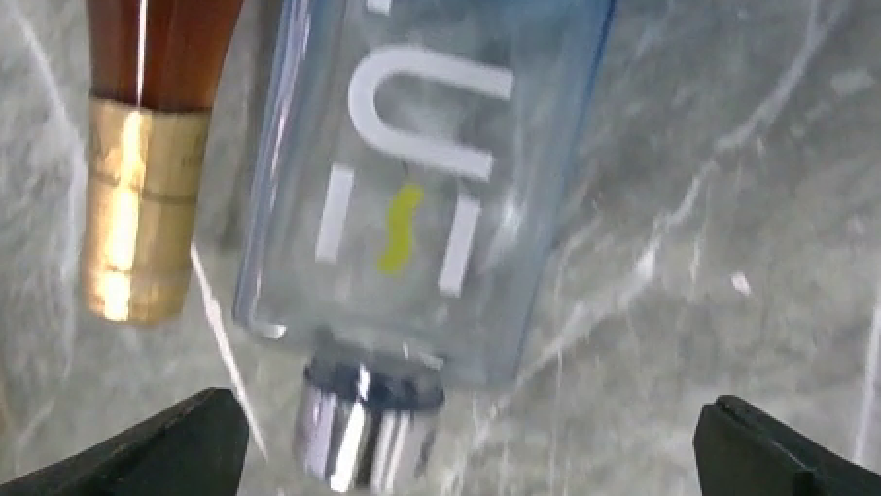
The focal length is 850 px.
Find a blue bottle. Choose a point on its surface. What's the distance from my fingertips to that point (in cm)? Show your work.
Where the fingertips would meet: pixel (468, 419), depth ≈ 14.9 cm
Blue bottle: pixel (440, 104), depth ≈ 15.7 cm
Ahead = object depth − fingertip depth = 15.7 − 14.9 = 0.8 cm
Right of the fingertips ≈ -0.6 cm
Down from the fingertips ≈ -5.7 cm
Total distance = √(ahead² + right² + down²) = √(0.8² + (-0.6)² + (-5.7)²) = 5.8 cm
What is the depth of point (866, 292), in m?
0.205
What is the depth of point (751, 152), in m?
0.208
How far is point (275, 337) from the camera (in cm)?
17.2
